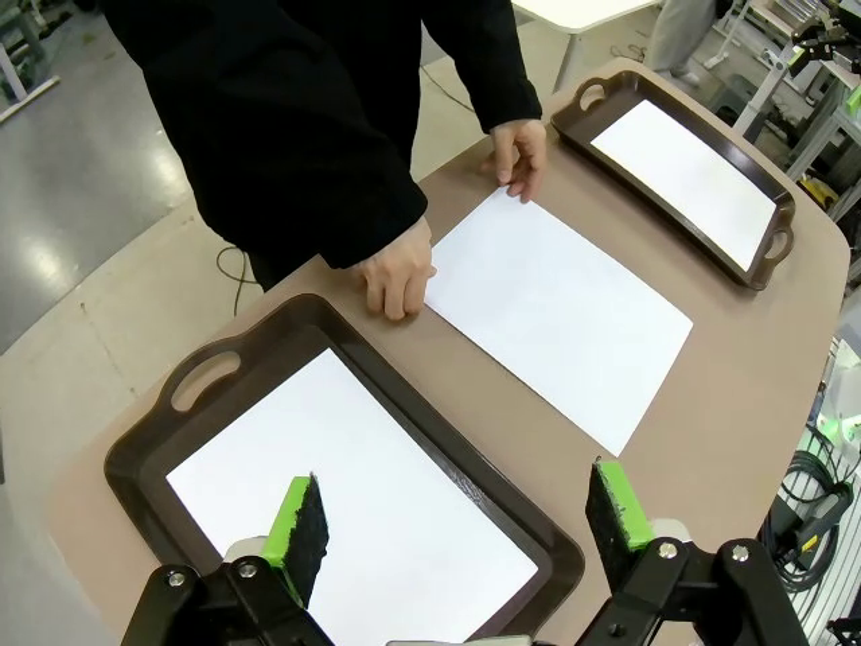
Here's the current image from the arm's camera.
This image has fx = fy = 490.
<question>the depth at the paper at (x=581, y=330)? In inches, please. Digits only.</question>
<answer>20.8</answer>
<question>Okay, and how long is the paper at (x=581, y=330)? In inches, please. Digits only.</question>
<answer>11.9</answer>
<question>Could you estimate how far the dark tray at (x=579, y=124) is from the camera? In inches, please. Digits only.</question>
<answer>26.5</answer>
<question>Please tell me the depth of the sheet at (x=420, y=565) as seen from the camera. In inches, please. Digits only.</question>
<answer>15.9</answer>
